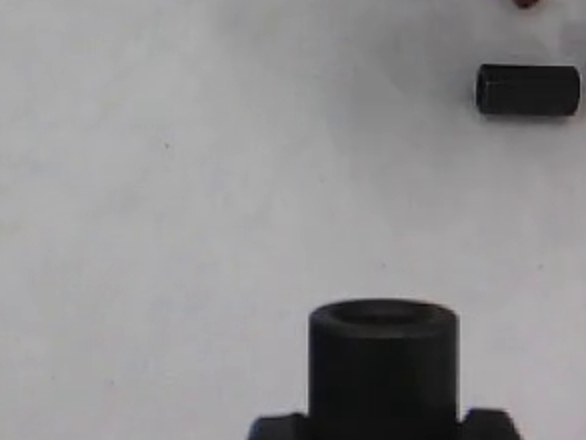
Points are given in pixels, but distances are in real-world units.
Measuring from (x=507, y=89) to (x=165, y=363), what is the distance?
150 mm

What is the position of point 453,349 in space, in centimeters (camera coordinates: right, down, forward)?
(1.8, 1.5, 10.9)

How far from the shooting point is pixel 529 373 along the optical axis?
330mm

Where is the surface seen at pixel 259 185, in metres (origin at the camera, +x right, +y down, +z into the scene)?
(-0.012, -0.012, 0.345)

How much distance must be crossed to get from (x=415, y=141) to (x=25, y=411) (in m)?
0.16

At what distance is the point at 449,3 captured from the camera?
0.36m

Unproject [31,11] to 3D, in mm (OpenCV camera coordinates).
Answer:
(-94, -76, 359)

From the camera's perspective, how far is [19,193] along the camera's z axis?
344mm

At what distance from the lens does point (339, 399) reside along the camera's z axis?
10.8cm

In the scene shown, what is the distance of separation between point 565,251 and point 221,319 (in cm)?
12.2

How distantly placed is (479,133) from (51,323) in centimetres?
16.2

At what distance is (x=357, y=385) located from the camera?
0.348ft

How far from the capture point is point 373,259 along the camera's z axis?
33.9 centimetres

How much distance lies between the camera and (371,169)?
34.6 cm

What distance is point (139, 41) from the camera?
35.6 centimetres

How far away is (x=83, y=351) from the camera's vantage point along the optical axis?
333 millimetres

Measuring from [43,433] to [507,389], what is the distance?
153mm

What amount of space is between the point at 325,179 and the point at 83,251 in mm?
86
